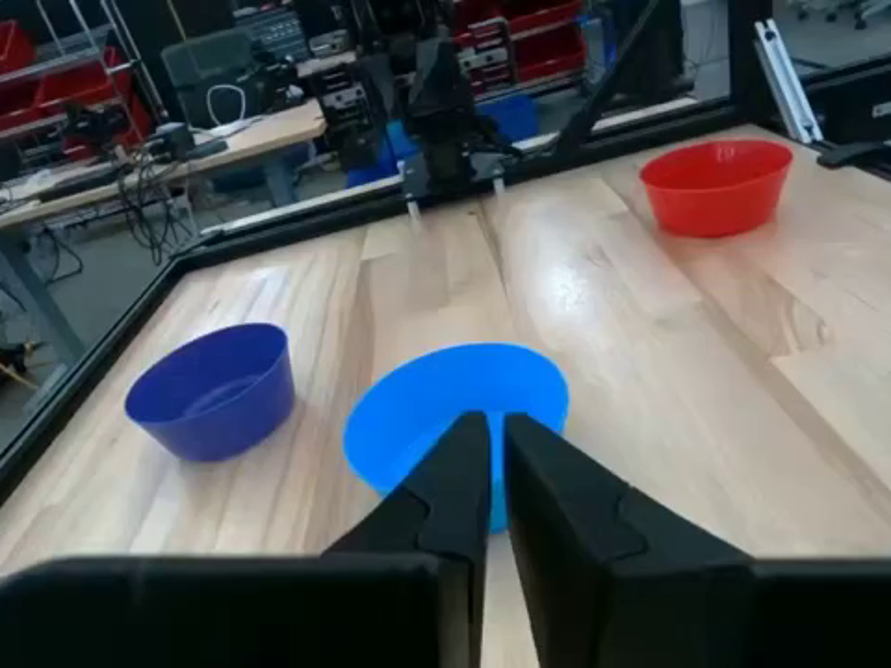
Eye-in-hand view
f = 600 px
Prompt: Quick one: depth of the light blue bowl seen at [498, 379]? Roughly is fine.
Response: The light blue bowl has a depth from the camera of 36 centimetres.

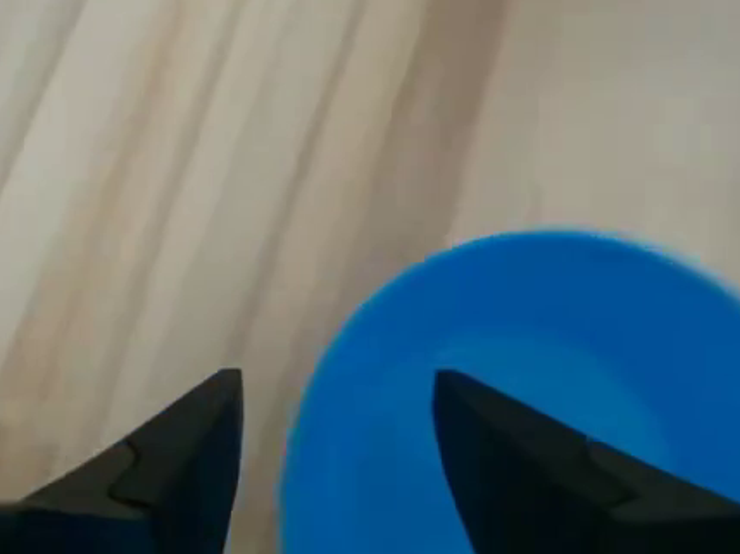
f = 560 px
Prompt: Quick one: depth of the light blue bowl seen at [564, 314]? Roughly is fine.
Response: The light blue bowl has a depth from the camera of 16 centimetres.

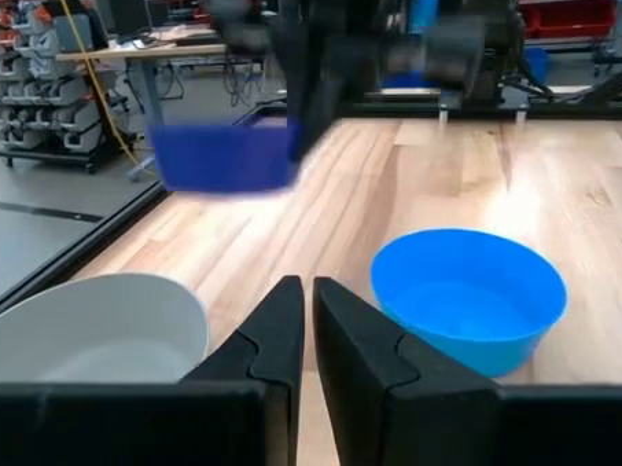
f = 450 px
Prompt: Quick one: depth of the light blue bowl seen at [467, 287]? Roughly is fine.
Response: The light blue bowl seen at [467, 287] has a depth from the camera of 35 centimetres.

